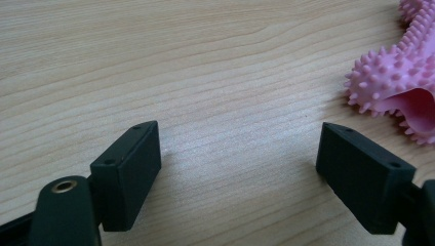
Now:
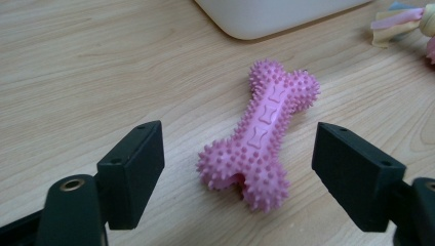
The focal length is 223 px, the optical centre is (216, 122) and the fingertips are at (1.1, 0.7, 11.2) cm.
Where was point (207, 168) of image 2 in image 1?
[365, 81]
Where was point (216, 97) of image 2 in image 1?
[352, 21]
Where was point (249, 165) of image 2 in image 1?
out of view
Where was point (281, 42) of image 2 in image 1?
out of view
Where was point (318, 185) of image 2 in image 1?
out of view
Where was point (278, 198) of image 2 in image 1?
out of view
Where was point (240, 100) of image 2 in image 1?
[383, 29]
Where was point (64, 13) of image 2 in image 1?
out of view
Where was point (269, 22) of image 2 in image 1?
out of view
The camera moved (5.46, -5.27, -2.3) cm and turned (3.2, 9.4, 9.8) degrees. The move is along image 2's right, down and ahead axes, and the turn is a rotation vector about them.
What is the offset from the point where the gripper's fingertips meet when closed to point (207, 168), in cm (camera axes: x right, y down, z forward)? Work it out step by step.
Match in image 1: (365, 81)
Lens distortion: small
With the camera's turn undone = (365, 81) rotated by (-3.2, -9.4, -9.8) degrees = (309, 77)
Disparity in x = 309 - 207 = 102 px
Pixels from centre = 309 - 216 = 93 px
Depth = (focal length * move right - pixels from centre * move ahead) / disparity = (223 * 5.46 - 93 * (-2.3)) / 102 = (1217.58 - (-213.9)) / 102 = 1431.48 / 102 = 14.0 cm
Right of the camera = (x - centre x) * depth / focal length = (207 - 216) * 14.0 / 223 = -0.6 cm
Down from the camera = (y - centre y) * depth / focal length = (168 - 122) * 14.0 / 223 = 2.9 cm
From the fingertips = (right, down, depth) - fingertips = (-0.6, 2.9, 14.0) - (1.1, 0.7, 11.2) = (-1.7, 2.2, 2.8) cm
Between the fingers? no
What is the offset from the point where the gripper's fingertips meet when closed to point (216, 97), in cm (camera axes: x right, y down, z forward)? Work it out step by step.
Match in image 1: (352, 21)
Lens distortion: small
With the camera's turn undone = (352, 21) rotated by (-3.2, -9.4, -9.8) degrees = (288, 26)
Disparity in x = 288 - 216 = 72 px
Pixels from centre = 288 - 216 = 72 px
Depth = (focal length * move right - pixels from centre * move ahead) / disparity = (223 * 5.46 - 72 * (-2.3)) / 72 = (1217.58 - (-165.6)) / 72 = 1383.18 / 72 = 19.2 cm
Right of the camera = (x - centre x) * depth / focal length = (216 - 216) * 19.2 / 223 = 0.0 cm
Down from the camera = (y - centre y) * depth / focal length = (97 - 122) * 19.2 / 223 = -2.2 cm
From the fingertips = (right, down, depth) - fingertips = (0.0, -2.2, 19.2) - (1.1, 0.7, 11.2) = (-1.1, -2.9, 8.0) cm
Between the fingers? no
